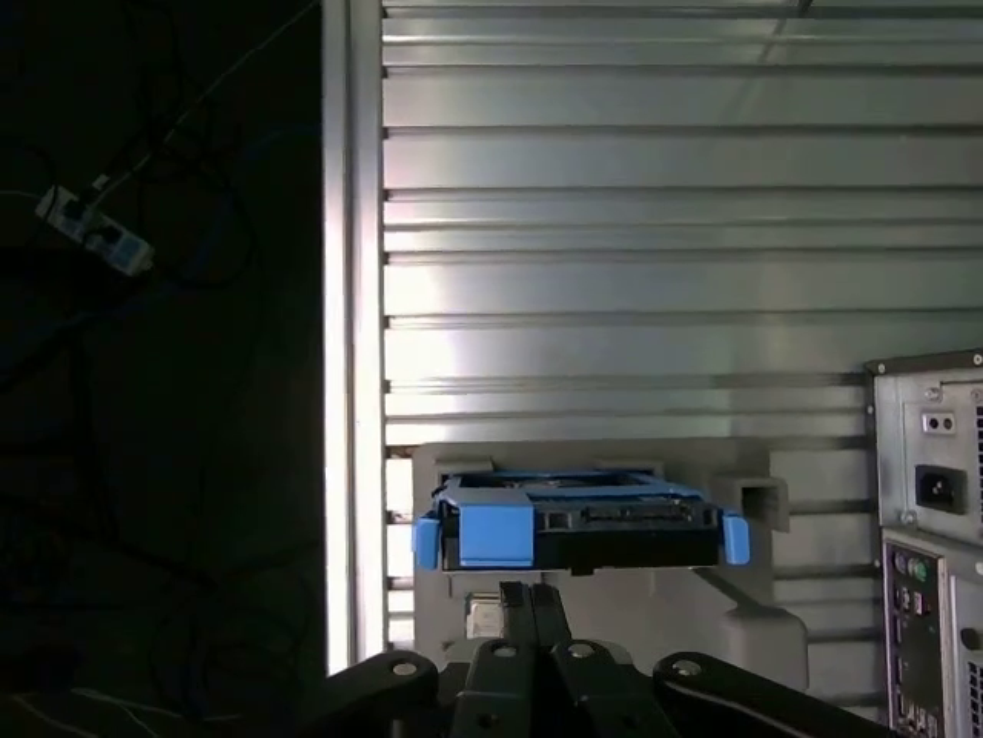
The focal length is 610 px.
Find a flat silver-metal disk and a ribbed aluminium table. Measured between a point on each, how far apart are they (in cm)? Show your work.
Flat silver-metal disk: pixel (576, 531), depth: about 21.8 cm
Ribbed aluminium table: pixel (661, 202), depth: about 38.2 cm
Offset in the image plane: about 18.2 cm
Depth offset = 38.2 - 21.8 = 16.4 cm
Straight-line distance = sqrt(offset in the image plane^2 + depth offset^2) = sqrt(18.2^2 + 16.4^2) = 24.5 cm
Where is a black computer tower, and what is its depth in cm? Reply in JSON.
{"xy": [930, 525], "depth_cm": 34.4}
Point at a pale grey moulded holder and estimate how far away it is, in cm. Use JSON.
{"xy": [768, 631], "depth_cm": 22.7}
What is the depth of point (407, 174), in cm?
37.9
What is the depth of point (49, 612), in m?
1.16
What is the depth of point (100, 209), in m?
1.18
